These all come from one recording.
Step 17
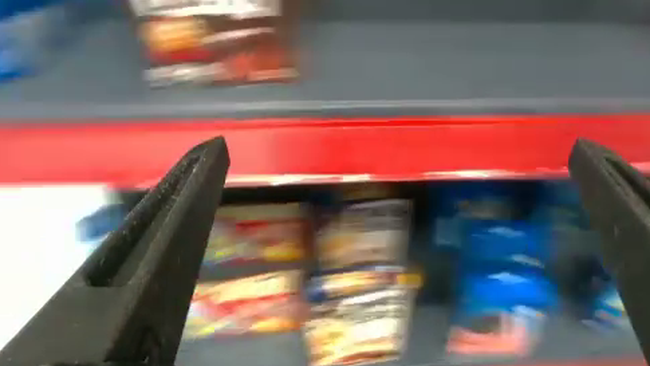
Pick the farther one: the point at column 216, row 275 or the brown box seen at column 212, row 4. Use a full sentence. Of the point at column 216, row 275 and the brown box seen at column 212, row 4, the more distant from the viewpoint is the point at column 216, row 275.
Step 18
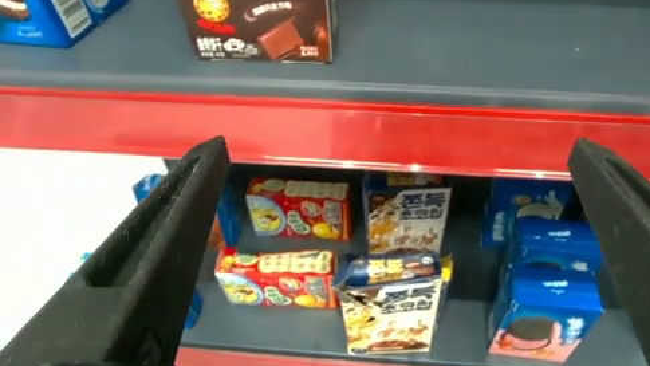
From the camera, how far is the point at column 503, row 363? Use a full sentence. The point at column 503, row 363 lies at roughly 19.5 inches from the camera.
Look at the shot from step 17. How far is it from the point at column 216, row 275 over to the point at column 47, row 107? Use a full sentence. The vector from the point at column 216, row 275 to the point at column 47, row 107 has a length of 16.3 inches.
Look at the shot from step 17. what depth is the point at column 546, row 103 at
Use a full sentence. The point at column 546, row 103 lies at roughly 10.4 inches from the camera.
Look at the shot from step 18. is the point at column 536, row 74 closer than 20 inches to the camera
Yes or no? Yes.
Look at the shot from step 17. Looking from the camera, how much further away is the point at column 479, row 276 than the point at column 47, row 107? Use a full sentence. The point at column 479, row 276 is farther from the camera than the point at column 47, row 107 by 8.4 inches.
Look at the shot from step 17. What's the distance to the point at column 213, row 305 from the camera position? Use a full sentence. From where the picture was taken, the point at column 213, row 305 is about 20.6 inches away.
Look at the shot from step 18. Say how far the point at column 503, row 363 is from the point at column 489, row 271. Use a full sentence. The vector from the point at column 503, row 363 to the point at column 489, row 271 has a length of 5.0 inches.
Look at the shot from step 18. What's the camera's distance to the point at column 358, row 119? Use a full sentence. The image puts the point at column 358, row 119 at a depth of 9.6 inches.
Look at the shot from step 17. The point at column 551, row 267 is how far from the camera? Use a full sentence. The camera is separated from the point at column 551, row 267 by 24.0 inches.
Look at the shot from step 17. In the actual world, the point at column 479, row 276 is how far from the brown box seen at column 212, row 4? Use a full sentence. In the real scene, the point at column 479, row 276 and the brown box seen at column 212, row 4 are separated by 15.3 inches, point to point.
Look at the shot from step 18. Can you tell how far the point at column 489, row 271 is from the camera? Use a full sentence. Seen from the camera, the point at column 489, row 271 lies at a depth of 23.0 inches.
